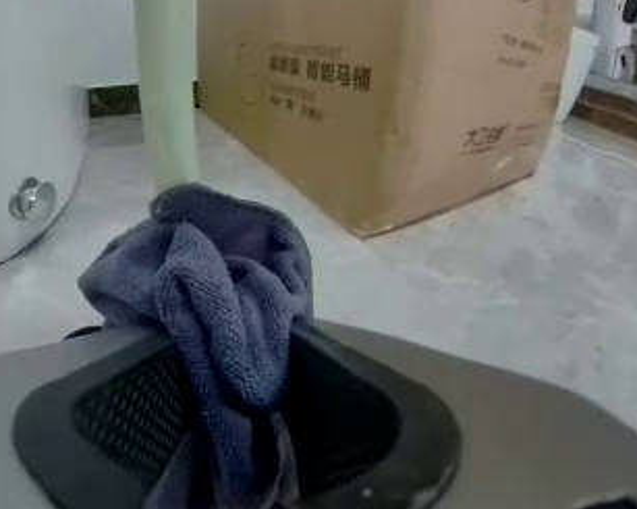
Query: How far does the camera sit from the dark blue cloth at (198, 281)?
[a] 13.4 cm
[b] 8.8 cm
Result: b
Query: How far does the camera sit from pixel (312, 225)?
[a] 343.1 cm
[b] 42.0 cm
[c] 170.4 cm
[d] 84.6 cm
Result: b
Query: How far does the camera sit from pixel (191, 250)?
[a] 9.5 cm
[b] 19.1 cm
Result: a
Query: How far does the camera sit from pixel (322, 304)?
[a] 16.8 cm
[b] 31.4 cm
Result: b
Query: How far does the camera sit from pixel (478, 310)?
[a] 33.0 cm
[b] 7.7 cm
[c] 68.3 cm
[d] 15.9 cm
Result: a
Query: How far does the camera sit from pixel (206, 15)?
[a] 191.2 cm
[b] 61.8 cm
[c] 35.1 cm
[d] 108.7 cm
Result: b
